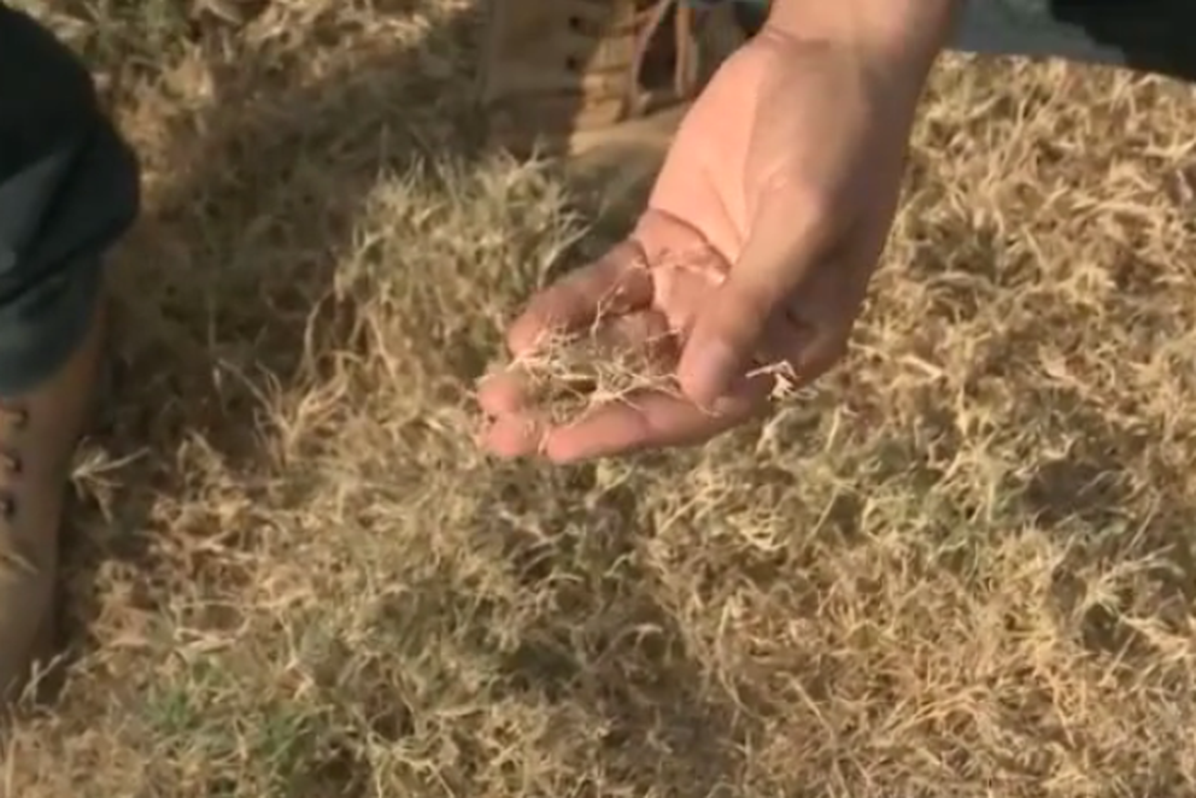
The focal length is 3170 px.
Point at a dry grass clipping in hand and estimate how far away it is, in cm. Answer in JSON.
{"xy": [592, 371], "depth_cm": 95.7}
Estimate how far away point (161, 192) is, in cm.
118.0
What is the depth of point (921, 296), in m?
1.157
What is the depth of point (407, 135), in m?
1.189
